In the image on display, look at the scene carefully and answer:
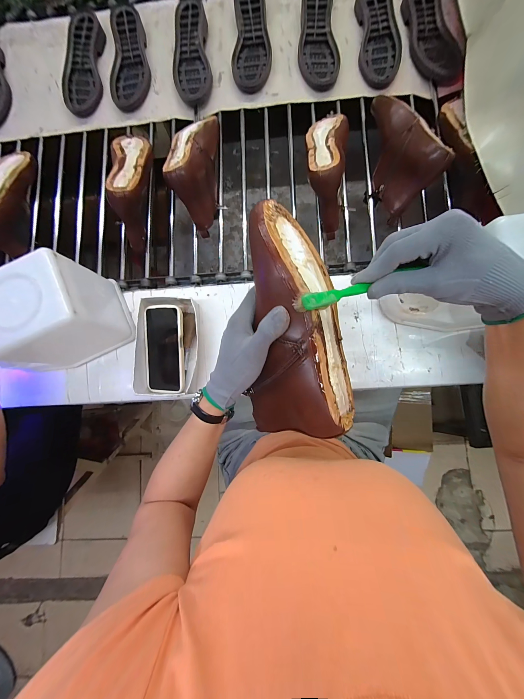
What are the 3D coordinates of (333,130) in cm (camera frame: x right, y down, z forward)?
(14.8, -45.0, 48.6)

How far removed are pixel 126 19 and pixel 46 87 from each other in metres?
0.275

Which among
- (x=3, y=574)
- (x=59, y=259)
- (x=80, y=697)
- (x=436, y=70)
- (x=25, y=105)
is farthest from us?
(x=3, y=574)

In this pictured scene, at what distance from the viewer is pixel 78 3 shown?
66.4 cm

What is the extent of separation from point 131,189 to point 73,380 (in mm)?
409

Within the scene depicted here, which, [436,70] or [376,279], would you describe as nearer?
[376,279]

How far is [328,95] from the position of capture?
0.576 m

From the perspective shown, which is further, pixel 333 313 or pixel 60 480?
pixel 60 480

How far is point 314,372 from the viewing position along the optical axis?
0.240 metres

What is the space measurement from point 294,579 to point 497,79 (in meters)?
0.779

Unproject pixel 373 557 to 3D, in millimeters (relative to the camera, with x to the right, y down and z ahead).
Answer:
(86, 160, 187)

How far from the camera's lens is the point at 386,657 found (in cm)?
14.2

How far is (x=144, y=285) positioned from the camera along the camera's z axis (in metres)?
0.557

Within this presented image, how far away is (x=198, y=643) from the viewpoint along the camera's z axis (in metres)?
0.146

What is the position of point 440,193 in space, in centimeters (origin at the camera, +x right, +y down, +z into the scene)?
(41.0, -35.9, 54.6)

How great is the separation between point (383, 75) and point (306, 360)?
0.774 metres

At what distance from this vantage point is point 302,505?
219mm

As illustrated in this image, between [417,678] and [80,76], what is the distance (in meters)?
1.174

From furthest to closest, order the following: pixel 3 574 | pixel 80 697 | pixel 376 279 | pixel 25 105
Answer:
pixel 3 574
pixel 25 105
pixel 376 279
pixel 80 697

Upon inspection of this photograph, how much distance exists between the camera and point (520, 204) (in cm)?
43.0

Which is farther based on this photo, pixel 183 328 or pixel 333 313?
pixel 183 328

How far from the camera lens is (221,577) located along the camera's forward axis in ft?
0.576

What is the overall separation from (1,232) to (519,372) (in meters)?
0.950
